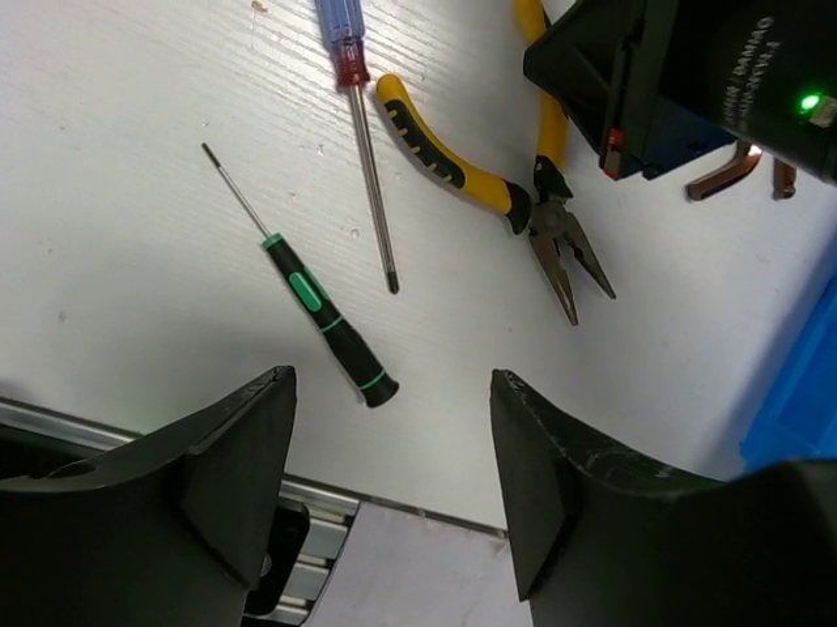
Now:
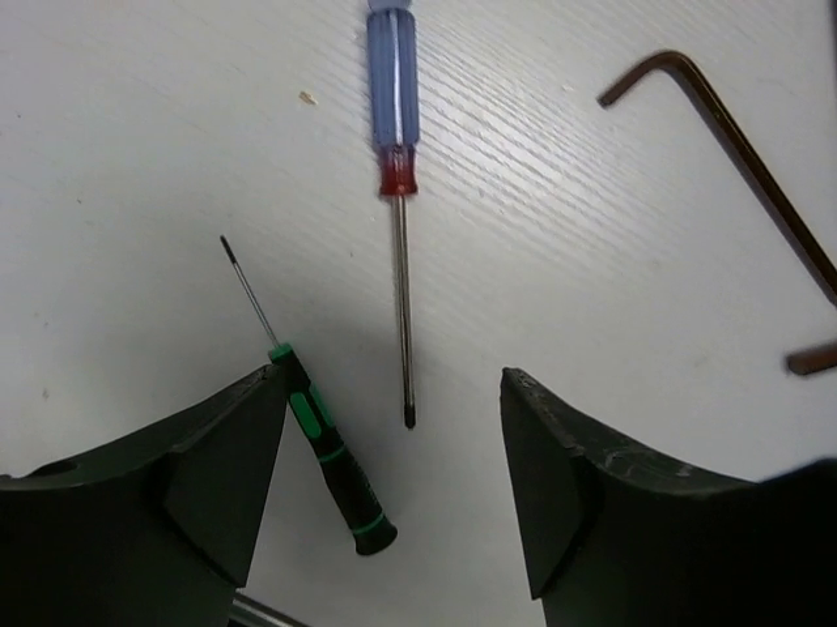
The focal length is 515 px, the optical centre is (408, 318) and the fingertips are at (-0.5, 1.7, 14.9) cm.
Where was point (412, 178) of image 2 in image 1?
[364, 67]
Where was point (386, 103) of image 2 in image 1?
[332, 1]
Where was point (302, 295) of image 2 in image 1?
[283, 190]
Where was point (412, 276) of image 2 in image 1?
[377, 159]
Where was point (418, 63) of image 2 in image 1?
out of view
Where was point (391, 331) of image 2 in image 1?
[366, 211]
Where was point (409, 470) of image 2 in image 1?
[400, 330]
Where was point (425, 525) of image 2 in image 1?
[423, 378]
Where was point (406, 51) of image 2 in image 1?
out of view
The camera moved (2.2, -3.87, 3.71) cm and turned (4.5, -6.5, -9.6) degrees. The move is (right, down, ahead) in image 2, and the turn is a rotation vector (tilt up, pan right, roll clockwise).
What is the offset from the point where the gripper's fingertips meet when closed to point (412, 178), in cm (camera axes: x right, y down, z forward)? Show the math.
Match in image 1: (364, 67)
Lens distortion: small
Without the rotation = (364, 67) rotated by (-4.5, 6.5, 9.6) degrees = (461, 116)
Disparity in y = 116 − 178 = -62 px
Pixels from centre = 116 − 318 = -202 px
Depth = (focal length × move down − pixels from centre × move ahead) / disparity = (515 × (-3.87) − (-202) × 3.71) / (-62) = (-1993.05 − (-749.42)) / (-62) = -1243.63 / (-62) = 20.1 cm
Right of the camera = (x − centre x) × depth / focal length = (412 − 408) × 20.1 / 515 = 0.2 cm
Down from the camera = (y − centre y) × depth / focal length = (178 − 318) × 20.1 / 515 = -5.5 cm
From the fingertips = (right, down, depth) − fingertips = (0.2, -5.5, 20.1) − (-0.5, 1.7, 14.9) = (0.7, -7.2, 5.2) cm
Would the fingertips close on that exact spot? no
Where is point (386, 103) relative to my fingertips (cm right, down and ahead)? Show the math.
Match in image 1: (332, 1)
Lens distortion: small
Without the rotation = (332, 1) rotated by (-4.5, 6.5, 9.6) degrees = (441, 52)
Disparity in x = 441 − 386 = 55 px
Pixels from centre = 441 − 408 = 33 px
Depth = (focal length × move right − pixels from centre × move ahead) / disparity = (515 × 2.2 − 33 × 3.71) / 55 = (1133 − 122.43) / 55 = 1010.57 / 55 = 18.4 cm
Right of the camera = (x − centre x) × depth / focal length = (386 − 408) × 18.4 / 515 = -0.8 cm
Down from the camera = (y − centre y) × depth / focal length = (103 − 318) × 18.4 / 515 = -7.7 cm
From the fingertips = (right, down, depth) − fingertips = (-0.8, -7.7, 18.4) − (-0.5, 1.7, 14.9) = (-0.3, -9.4, 3.5) cm
Would the fingertips close on that exact spot? no
